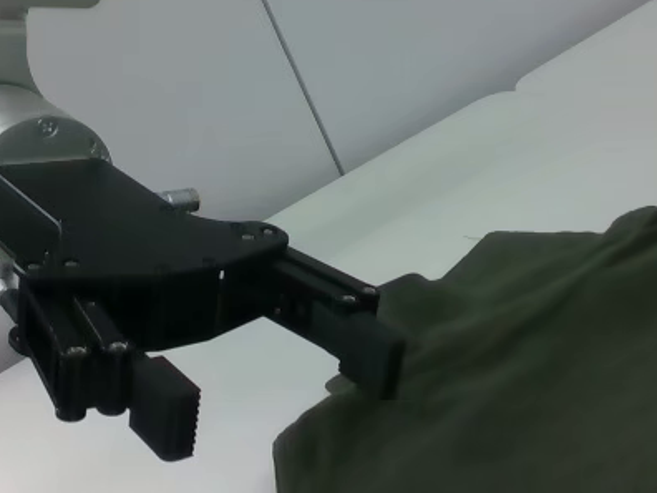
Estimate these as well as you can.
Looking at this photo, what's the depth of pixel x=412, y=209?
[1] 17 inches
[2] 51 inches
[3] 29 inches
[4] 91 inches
[3]
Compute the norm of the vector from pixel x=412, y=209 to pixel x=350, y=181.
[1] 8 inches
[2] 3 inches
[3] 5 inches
[3]
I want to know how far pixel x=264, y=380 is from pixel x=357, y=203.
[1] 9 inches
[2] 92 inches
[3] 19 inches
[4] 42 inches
[1]
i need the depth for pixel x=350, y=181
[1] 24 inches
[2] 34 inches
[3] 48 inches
[2]
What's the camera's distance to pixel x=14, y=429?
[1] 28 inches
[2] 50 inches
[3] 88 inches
[1]
